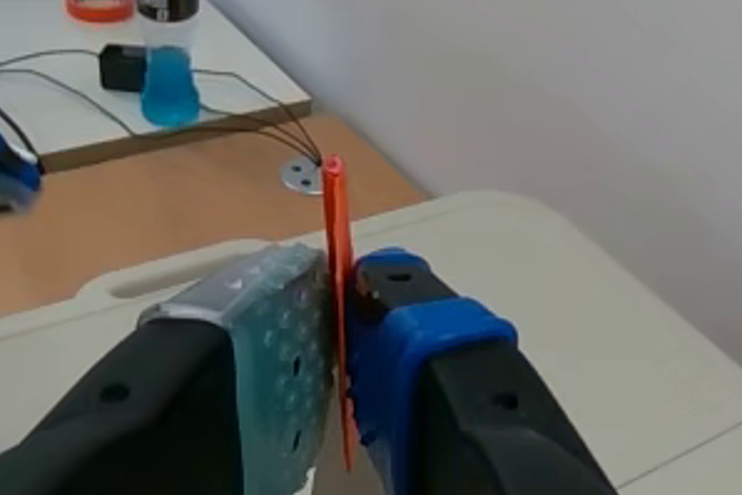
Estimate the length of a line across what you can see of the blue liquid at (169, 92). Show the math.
Real size ≈ 9.0 cm
Edge pixels: (169, 48), (169, 125)
Apparent size = 125 − 48 = 77 px
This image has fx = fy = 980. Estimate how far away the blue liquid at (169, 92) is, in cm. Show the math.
Depth = focal length × real size / apparent size = 980 × 9.0 / 77 = 114.5 cm
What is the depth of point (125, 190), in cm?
105.9
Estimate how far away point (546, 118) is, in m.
0.924
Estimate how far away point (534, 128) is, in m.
0.943
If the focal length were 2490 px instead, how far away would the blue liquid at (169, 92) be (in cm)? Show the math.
Depth = focal length × real size / apparent size = 2490 × 9.0 / 77 = 291.0 cm
